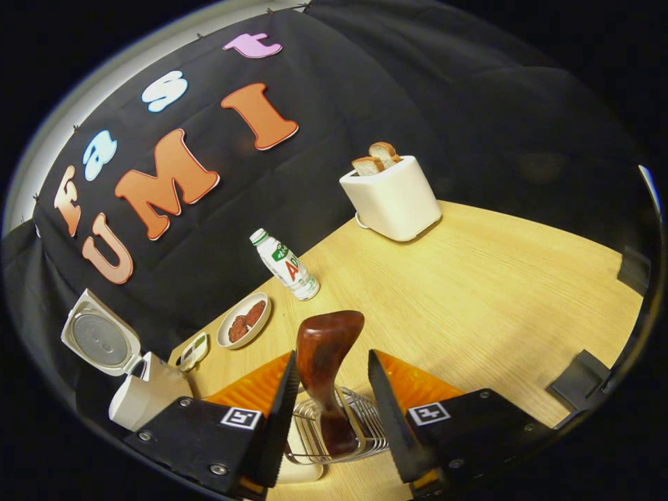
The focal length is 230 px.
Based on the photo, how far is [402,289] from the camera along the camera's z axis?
32.0 centimetres

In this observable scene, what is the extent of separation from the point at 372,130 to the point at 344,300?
25.87 inches

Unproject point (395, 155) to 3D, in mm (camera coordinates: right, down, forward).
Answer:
(110, -190, 349)

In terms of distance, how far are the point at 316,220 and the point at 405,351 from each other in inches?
23.15

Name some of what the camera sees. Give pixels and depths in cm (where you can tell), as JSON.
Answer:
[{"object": "small dish", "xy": [242, 321], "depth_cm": 51.4}, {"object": "wire chopstick holder", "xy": [361, 431]}, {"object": "bottle", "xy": [284, 264], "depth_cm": 41.4}, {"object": "wooden spoon", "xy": [326, 362], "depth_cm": 10.2}, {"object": "toaster", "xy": [392, 198], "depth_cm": 35.4}]

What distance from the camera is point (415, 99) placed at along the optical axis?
2.014 feet

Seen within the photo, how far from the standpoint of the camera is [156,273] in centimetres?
65.7

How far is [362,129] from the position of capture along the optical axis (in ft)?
2.162

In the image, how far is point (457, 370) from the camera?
0.166m

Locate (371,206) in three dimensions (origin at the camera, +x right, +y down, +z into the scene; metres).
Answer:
(0.073, -0.096, 0.416)

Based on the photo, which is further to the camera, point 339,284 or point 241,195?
point 241,195

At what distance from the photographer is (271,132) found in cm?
59.8

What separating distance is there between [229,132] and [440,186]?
81.6 centimetres

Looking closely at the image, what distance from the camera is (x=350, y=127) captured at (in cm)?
64.9

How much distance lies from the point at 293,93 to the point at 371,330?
0.803m

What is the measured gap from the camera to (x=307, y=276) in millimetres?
443

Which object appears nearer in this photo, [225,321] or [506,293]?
[506,293]

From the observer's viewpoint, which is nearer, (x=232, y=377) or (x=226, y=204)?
(x=232, y=377)
